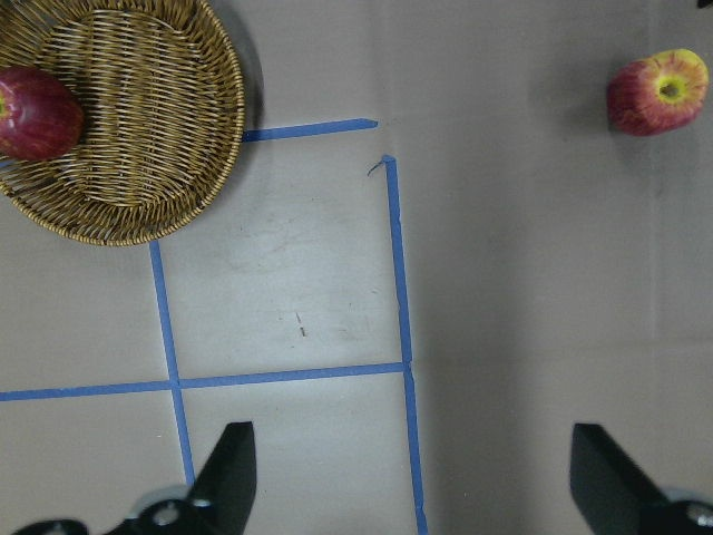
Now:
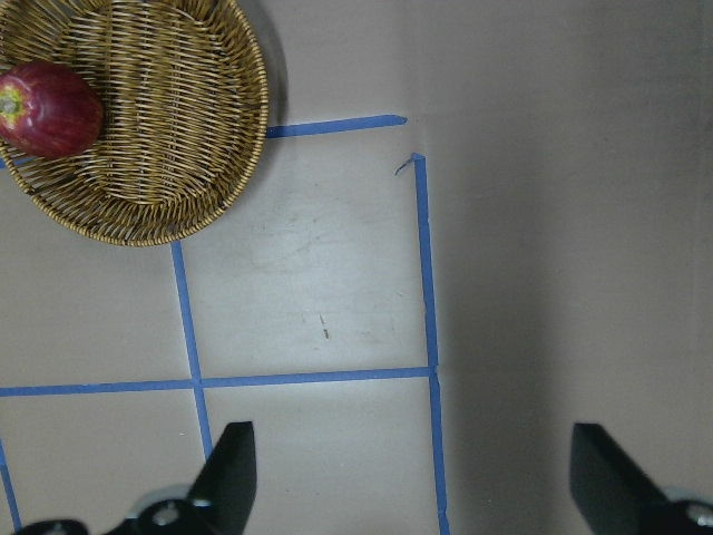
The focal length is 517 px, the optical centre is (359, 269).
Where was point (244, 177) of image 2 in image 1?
[221, 177]
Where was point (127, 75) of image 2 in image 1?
[108, 81]
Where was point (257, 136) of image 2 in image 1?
[234, 138]
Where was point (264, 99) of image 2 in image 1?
[240, 103]
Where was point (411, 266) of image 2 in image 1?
[384, 264]
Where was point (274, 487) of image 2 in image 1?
hidden
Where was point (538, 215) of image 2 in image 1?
[504, 213]
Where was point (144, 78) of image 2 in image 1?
[124, 84]
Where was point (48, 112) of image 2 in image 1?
[29, 113]
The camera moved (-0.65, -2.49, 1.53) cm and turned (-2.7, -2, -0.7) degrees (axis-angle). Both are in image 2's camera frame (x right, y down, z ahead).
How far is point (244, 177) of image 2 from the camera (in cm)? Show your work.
Same point in image 1: (221, 177)
Lens distortion: small
With the camera's turn undone = (221, 177) rotated by (2.7, 2, 0.7) degrees = (240, 151)
Parallax in y = 151 - 177 = -26 px
Pixels from centre = 151 - 269 = -118 px
Depth = (focal length * move down - pixels from centre * move ahead) / parallax = (517 * (-2.49) - (-118) * 1.53) / (-26) = (-1287.33 - (-180.54)) / (-26) = -1106.79 / (-26) = 42.6 cm
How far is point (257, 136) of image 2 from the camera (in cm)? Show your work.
Same point in image 1: (234, 138)
Lens distortion: small
With the camera's turn undone = (234, 138) rotated by (2.7, 2, 0.7) degrees = (253, 111)
Parallax in y = 111 - 136 = -25 px
Pixels from centre = 111 - 269 = -158 px
Depth = (focal length * move down - pixels from centre * move ahead) / parallax = (517 * (-2.49) - (-158) * 1.53) / (-25) = (-1287.33 - (-241.74)) / (-25) = -1045.59 / (-25) = 41.8 cm
